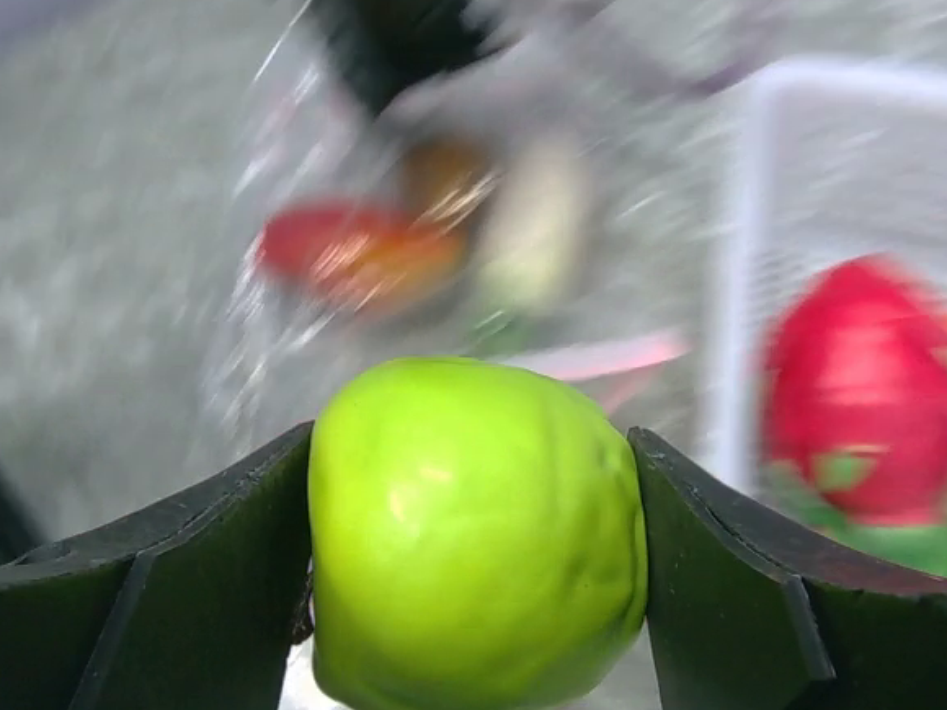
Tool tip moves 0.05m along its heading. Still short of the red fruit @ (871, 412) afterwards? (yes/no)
Yes

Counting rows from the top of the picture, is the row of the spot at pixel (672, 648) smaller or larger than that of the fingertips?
Larger

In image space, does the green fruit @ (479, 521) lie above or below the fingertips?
Below

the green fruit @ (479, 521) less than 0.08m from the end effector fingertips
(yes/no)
Yes

